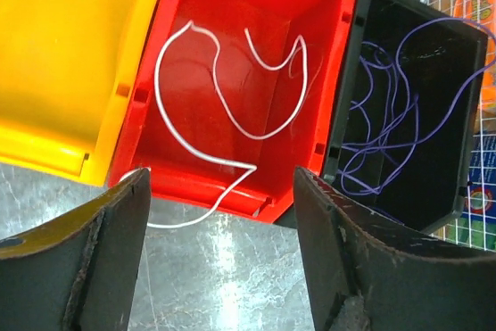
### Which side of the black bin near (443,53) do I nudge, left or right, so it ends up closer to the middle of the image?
Right.

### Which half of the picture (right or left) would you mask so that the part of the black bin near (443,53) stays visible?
Left.

